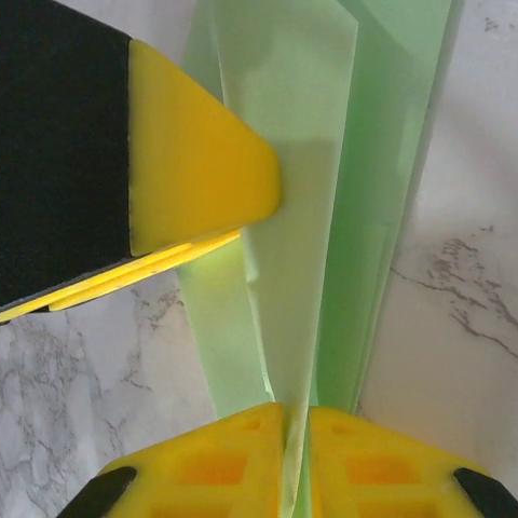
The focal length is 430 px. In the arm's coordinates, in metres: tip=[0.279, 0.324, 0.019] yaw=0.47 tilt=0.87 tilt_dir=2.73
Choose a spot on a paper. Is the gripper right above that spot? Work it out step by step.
Paper: at (295, 216)
Where the gripper would land: (300, 425)
Gap right in the image ≈ 0.000 m
Gap up in the image ≈ 0.047 m
Image right, in the arm's axes = (cos(yaw), sin(yaw)) = (cos(0.47), sin(0.47)) = (0.892, 0.453)
Image up, in the arm's axes = (-sin(yaw), cos(yaw)) = (-0.453, 0.892)
Move = gap right * image right + gap up * image up = 0.000 * (0.892, 0.453) + 0.047 * (-0.453, 0.892) = (-0.021, 0.042) m
New position = tip + move = (0.279, 0.324) + (-0.021, 0.042) = (0.258, 0.366) m
Length of the move = sqrt((-0.021)^2 + 0.042^2) = 0.047 m
Lined up (within 0.02 m)? 0.047 >= 0.02, so no
